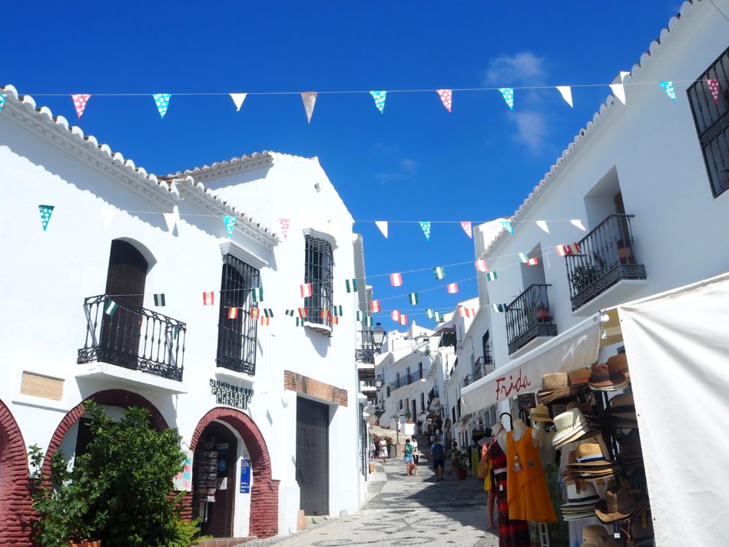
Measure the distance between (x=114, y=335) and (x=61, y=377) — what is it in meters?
1.29

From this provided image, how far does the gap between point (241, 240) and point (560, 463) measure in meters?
8.10

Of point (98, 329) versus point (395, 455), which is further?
point (395, 455)

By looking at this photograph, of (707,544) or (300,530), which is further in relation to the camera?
(300,530)

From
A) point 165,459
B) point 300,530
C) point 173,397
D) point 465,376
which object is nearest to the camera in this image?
point 165,459

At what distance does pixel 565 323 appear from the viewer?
40.1 feet

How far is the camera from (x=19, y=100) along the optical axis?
798 centimetres

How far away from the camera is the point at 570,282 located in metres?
11.6

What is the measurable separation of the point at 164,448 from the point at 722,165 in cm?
800

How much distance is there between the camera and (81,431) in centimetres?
864

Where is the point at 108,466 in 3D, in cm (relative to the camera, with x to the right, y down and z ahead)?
(-307, 232, 769)

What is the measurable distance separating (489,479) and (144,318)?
555cm

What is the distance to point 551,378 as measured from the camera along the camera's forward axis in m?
5.54

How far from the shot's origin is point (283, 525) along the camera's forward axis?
1182 centimetres

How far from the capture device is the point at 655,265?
9.53 metres

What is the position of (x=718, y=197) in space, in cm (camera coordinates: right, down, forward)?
(446, -95, 813)

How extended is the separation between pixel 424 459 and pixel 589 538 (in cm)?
2843

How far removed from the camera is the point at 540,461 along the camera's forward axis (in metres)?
6.30

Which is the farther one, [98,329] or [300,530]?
[300,530]

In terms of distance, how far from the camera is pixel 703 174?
27.8 ft

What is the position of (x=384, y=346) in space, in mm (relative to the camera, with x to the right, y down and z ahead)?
(1862, 6765, 59886)

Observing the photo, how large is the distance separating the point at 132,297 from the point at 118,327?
678 mm

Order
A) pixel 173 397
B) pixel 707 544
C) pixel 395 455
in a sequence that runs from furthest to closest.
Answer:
pixel 395 455, pixel 173 397, pixel 707 544
